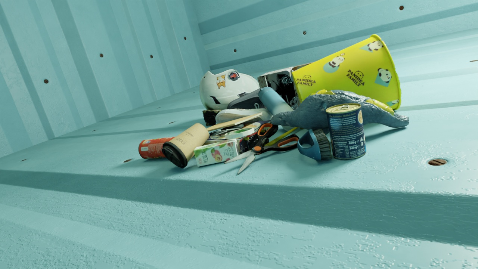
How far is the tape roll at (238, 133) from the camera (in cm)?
98.5
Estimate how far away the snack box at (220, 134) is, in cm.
109.9
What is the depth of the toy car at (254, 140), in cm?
98.8
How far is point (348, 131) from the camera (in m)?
0.731
